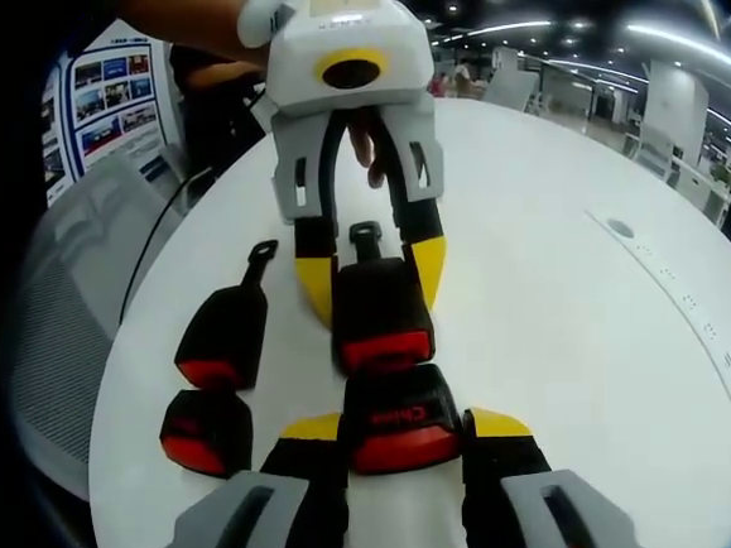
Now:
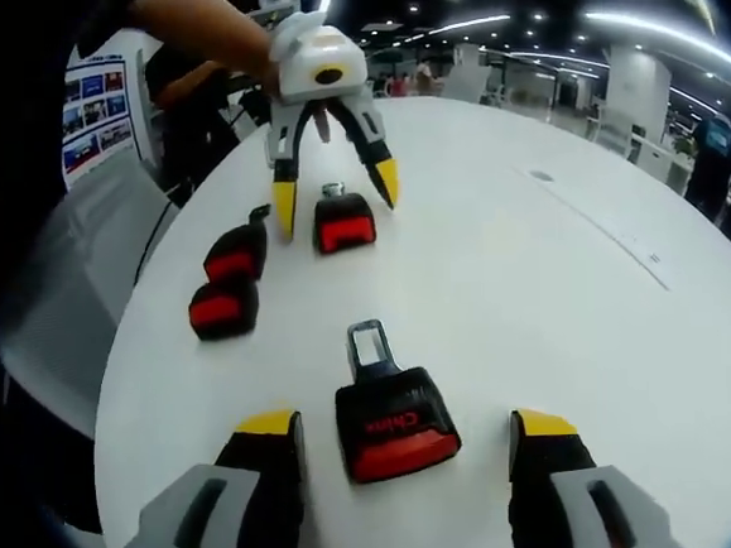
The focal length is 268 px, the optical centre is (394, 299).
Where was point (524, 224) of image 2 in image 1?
[614, 305]
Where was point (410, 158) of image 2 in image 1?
[459, 175]
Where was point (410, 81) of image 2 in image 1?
[449, 82]
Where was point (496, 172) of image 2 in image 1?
[568, 208]
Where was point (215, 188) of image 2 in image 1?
[221, 192]
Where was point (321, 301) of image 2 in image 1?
hidden
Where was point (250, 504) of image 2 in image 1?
on the gripper
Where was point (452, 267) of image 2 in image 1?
[527, 396]
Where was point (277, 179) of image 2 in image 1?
moved
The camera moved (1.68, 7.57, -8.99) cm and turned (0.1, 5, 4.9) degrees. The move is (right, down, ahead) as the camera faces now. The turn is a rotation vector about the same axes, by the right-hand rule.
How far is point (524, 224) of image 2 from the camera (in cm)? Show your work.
Match in image 1: (614, 305)
Lens distortion: too large to triangulate
Estimated depth ≈ 26.7 cm
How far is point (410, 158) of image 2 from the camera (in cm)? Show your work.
Match in image 1: (459, 175)
Lens distortion: too large to triangulate
Estimated depth ≈ 43.8 cm
